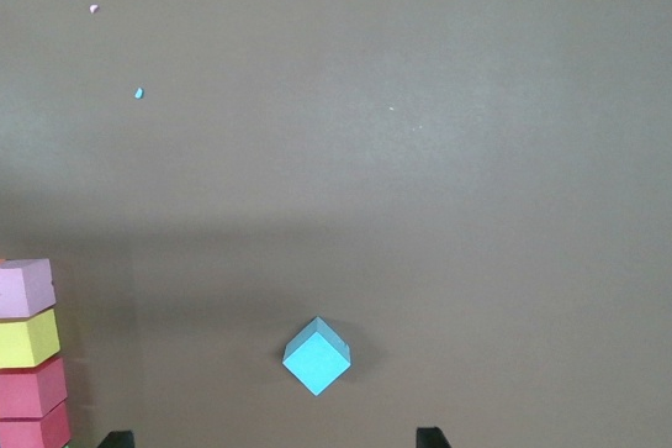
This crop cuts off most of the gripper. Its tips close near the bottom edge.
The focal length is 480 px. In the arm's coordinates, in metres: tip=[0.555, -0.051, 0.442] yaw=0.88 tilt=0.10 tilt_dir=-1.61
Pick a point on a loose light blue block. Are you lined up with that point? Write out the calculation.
Loose light blue block: pixel (317, 356)
Where the gripper would land: (325, 245)
Offset right in the image ≈ -0.007 m
Offset up in the image ≈ -0.123 m
Image right, in the arm's axes = (cos(yaw), sin(yaw)) = (cos(0.88), sin(0.88)) = (0.637, 0.771)
Image up, in the arm's axes = (-sin(yaw), cos(yaw)) = (-0.771, 0.637)
Move = offset right · image right + offset up · image up = -0.007 · (0.637, 0.771) + (-0.123) · (-0.771, 0.637) = (0.090, -0.084) m
Goal = tip + move = (0.555, -0.051) + (0.090, -0.084) = (0.645, -0.135) m
Length of the move = √(0.090² + (-0.084)²) = 0.123 m
Lined up (within 0.02 m)? 0.123 ≥ 0.02, so no
